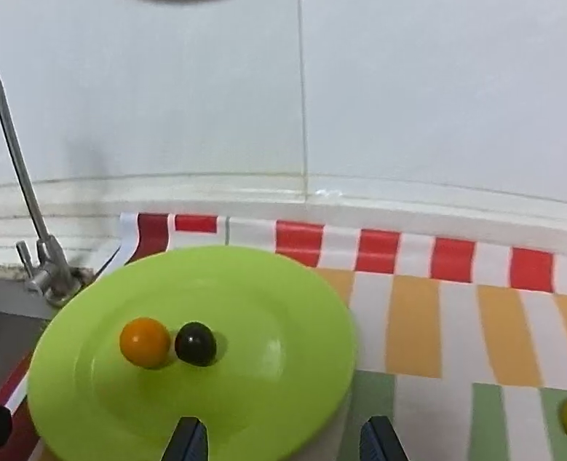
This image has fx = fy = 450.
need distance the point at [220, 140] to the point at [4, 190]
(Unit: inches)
11.1 inches

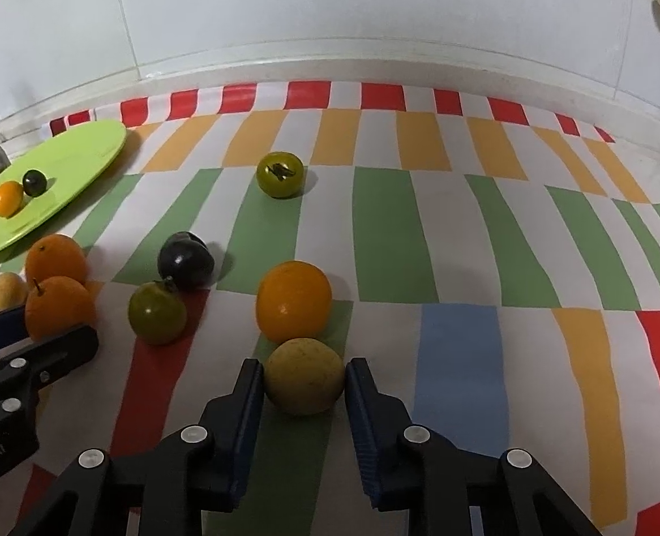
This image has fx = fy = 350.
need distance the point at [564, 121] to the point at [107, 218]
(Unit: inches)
17.7 inches

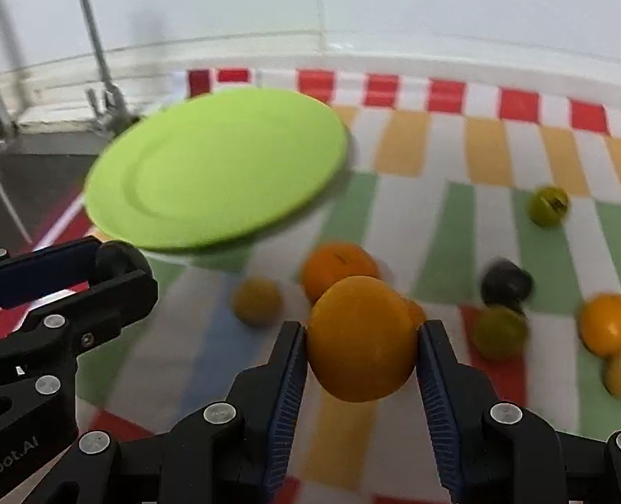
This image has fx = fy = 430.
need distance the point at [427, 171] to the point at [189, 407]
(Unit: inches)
9.2 inches

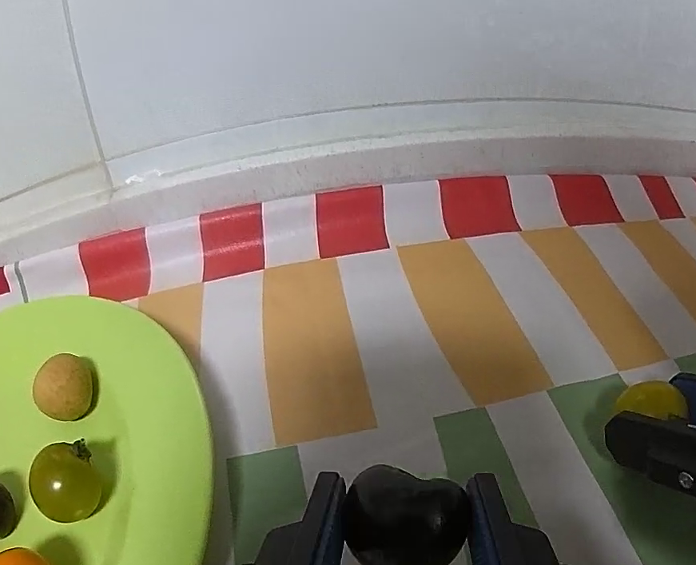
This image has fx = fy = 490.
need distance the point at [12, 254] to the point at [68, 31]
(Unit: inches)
5.1 inches

